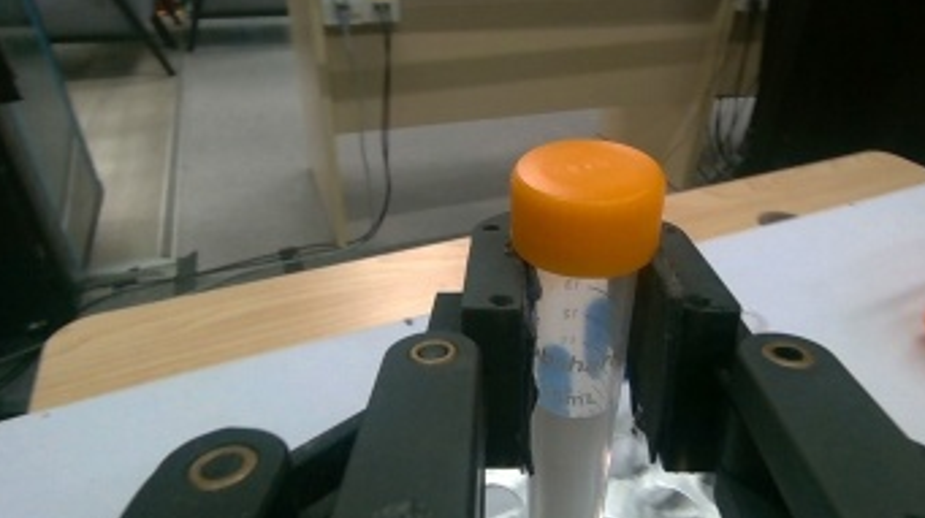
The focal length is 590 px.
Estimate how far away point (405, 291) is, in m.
0.409
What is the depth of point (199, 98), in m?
2.686
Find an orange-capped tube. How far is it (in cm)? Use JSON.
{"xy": [587, 193], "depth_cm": 8.3}
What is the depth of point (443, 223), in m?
1.779
